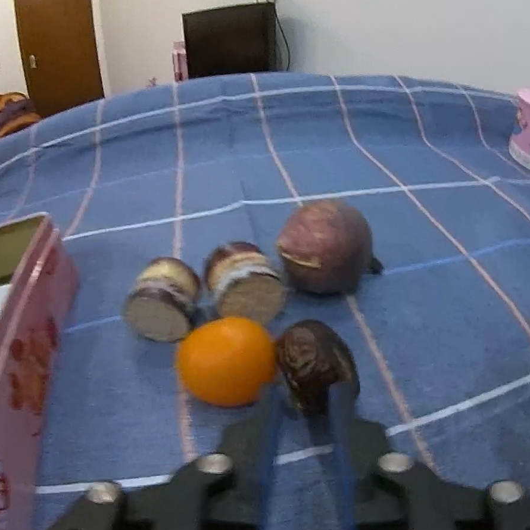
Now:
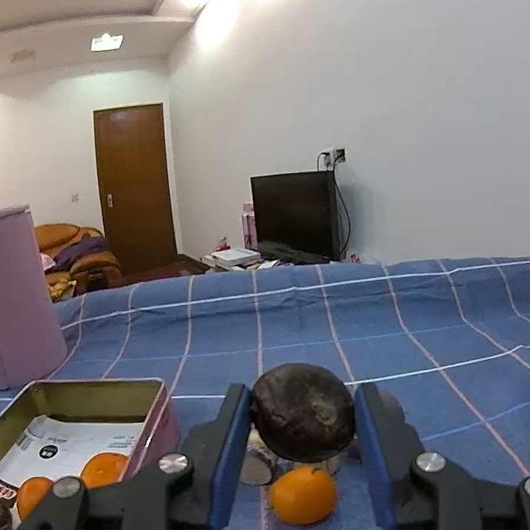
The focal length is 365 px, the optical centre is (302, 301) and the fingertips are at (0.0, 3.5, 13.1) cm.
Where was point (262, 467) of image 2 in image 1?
[176, 315]
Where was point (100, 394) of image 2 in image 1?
out of view
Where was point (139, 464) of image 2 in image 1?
[12, 327]
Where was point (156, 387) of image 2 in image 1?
[39, 223]
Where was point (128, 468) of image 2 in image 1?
out of view
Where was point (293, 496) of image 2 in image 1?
[212, 360]
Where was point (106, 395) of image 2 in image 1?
out of view
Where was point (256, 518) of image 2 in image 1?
[173, 394]
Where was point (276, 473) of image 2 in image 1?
[196, 324]
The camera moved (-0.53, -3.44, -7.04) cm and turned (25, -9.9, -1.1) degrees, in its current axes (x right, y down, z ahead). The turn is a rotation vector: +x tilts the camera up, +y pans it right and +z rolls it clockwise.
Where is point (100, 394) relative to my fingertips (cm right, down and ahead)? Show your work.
Same point in image 1: out of view, so can't triangulate
Depth ≈ 27.6 cm
Right of the camera ≈ -17.6 cm
Down from the camera ≈ 8.1 cm
Offset = (right, down, depth) - fingertips = (-17.6, 8.1, 27.6) - (0.0, 3.5, 13.1) = (-17.6, 4.6, 14.5) cm
If I closed now, would that point be between the fingertips? no
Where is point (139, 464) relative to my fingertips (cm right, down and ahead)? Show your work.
Same point in image 1: (12, 327)
Lens distortion: too large to triangulate
Depth ≈ 19.2 cm
Right of the camera ≈ -10.0 cm
Down from the camera ≈ 10.0 cm
Offset = (right, down, depth) - fingertips = (-10.0, 10.0, 19.2) - (0.0, 3.5, 13.1) = (-10.0, 6.5, 6.1) cm
If I closed now, would that point be between the fingertips? no
